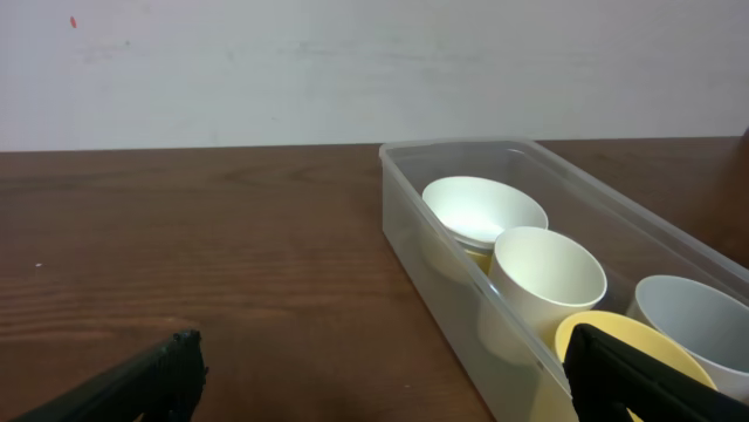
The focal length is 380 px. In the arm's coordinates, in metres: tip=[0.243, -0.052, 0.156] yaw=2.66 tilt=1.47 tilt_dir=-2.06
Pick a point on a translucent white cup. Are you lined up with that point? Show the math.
Translucent white cup: pixel (693, 312)
Spot straight below the gripper: below the image
Error right in the image ≈ 0.223 m
Error up in the image ≈ 0.119 m
Image right, in the arm's axes = (cos(yaw), sin(yaw)) = (cos(2.66), sin(2.66)) = (-0.886, 0.463)
Image up, in the arm's axes = (-sin(yaw), cos(yaw)) = (-0.463, -0.886)
Move = error right * image right + error up * image up = 0.223 * (-0.886, 0.463) + 0.119 * (-0.463, -0.886) = (-0.253, -0.002) m
New position = tip + move = (0.243, -0.052) + (-0.253, -0.002) = (-0.010, -0.054) m
Distance to move = sqrt((-0.253)^2 + (-0.002)^2) = 0.253 m
Lined up (within 0.02 m)? 0.253 >= 0.02, so no
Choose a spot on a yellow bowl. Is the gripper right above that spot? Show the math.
Yellow bowl: pixel (614, 324)
Spot straight below the gripper: below the image
Error right in the image ≈ 0.144 m
Error up in the image ≈ 0.088 m
Image right, in the arm's axes = (cos(yaw), sin(yaw)) = (cos(2.66), sin(2.66)) = (-0.886, 0.463)
Image up, in the arm's axes = (-sin(yaw), cos(yaw)) = (-0.463, -0.886)
Move = error right * image right + error up * image up = 0.144 * (-0.886, 0.463) + 0.088 * (-0.463, -0.886) = (-0.168, -0.011) m
New position = tip + move = (0.243, -0.052) + (-0.168, -0.011) = (0.075, -0.063) m
Distance to move = sqrt((-0.168)^2 + (-0.011)^2) = 0.168 m
Lined up (within 0.02 m)? 0.168 >= 0.02, so no
